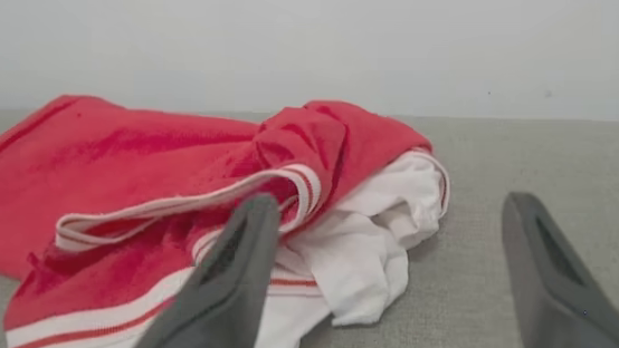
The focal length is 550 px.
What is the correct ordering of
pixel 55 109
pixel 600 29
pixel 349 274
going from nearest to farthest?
1. pixel 349 274
2. pixel 55 109
3. pixel 600 29

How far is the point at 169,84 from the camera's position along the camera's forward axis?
0.657 meters

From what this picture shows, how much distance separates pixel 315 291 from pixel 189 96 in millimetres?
467

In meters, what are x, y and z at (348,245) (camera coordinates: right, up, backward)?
(0.017, -0.032, -0.248)

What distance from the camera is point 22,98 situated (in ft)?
2.272

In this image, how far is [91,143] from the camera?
377mm

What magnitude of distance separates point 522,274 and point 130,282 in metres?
0.194

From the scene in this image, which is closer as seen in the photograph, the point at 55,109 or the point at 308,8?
the point at 55,109

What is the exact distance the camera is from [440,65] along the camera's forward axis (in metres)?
0.599

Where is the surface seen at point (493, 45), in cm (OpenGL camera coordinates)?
(20.1, 14.1, -57.8)

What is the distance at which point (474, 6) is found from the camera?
0.559 m

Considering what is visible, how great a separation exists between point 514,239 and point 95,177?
1.023 ft

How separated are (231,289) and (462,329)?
0.189 m

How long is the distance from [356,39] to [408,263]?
381 mm

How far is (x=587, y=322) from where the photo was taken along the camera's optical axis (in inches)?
2.92

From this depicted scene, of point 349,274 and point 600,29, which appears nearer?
point 349,274

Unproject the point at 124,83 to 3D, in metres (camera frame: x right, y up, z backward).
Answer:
(-0.214, 0.107, -0.664)

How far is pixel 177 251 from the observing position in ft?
0.801

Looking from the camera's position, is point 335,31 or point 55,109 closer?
point 55,109

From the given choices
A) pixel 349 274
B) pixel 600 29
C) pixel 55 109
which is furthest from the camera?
pixel 600 29

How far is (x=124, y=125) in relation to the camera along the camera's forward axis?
385mm

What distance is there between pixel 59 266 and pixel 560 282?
225mm

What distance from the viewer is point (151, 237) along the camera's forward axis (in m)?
0.248
